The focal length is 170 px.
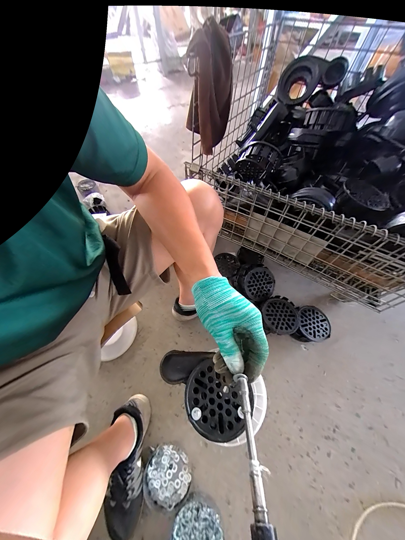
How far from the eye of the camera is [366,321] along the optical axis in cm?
68.1

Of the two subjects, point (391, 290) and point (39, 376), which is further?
point (391, 290)

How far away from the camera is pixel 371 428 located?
0.535 metres

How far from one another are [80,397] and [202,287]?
34.4 centimetres

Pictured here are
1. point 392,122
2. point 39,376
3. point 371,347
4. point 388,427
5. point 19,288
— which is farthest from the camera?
point 371,347

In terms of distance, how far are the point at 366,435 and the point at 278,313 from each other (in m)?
0.424

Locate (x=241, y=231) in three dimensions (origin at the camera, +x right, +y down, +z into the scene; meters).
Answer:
(0.170, -0.170, 0.753)

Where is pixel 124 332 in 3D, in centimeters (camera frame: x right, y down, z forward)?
(-31.2, 25.1, 68.6)

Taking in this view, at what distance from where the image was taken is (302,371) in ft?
2.056

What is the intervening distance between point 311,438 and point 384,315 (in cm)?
54.0

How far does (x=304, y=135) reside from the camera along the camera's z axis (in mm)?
562

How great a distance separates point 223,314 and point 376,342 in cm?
79.6

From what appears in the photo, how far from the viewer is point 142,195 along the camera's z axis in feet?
1.009

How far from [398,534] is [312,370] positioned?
0.367 meters

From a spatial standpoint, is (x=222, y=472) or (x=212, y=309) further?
(x=222, y=472)

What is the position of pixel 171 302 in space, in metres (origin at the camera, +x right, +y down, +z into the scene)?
(-0.136, 0.143, 0.760)

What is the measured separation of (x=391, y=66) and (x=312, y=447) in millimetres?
1145

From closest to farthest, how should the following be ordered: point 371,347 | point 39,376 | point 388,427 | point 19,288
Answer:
point 19,288, point 39,376, point 388,427, point 371,347

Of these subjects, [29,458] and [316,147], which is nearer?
[29,458]

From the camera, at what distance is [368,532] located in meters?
0.433

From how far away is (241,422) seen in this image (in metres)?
0.323

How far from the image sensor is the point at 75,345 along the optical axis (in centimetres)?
34.8

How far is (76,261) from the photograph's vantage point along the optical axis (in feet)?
0.926
